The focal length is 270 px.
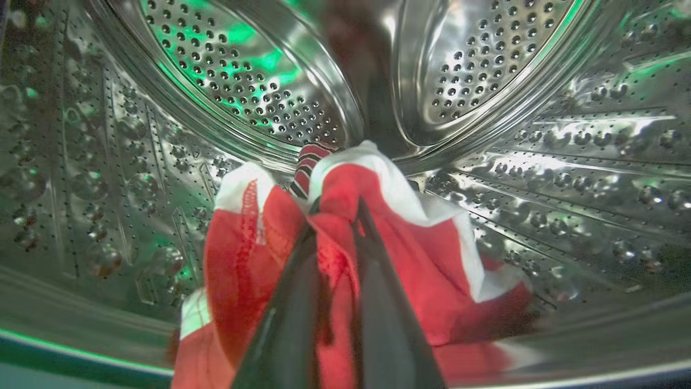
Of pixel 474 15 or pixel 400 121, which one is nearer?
pixel 474 15

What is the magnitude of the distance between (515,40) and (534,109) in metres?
0.09

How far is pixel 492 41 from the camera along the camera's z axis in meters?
0.32

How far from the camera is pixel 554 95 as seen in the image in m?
0.32

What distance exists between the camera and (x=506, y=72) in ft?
1.10

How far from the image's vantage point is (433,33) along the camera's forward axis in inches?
12.11

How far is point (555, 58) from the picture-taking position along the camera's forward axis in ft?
1.01

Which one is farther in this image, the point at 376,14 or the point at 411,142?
the point at 411,142

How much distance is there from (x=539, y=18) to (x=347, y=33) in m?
0.22

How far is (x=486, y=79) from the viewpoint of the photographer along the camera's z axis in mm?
345

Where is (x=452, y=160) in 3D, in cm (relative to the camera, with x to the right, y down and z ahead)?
(15.9, -3.6, 38.8)

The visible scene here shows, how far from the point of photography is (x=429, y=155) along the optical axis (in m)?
0.40

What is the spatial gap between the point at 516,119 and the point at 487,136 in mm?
40

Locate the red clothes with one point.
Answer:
[431,269]

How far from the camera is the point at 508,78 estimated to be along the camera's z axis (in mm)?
344

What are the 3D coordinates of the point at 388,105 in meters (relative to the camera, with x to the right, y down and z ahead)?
(0.062, -0.109, 0.362)

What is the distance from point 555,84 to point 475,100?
0.302ft
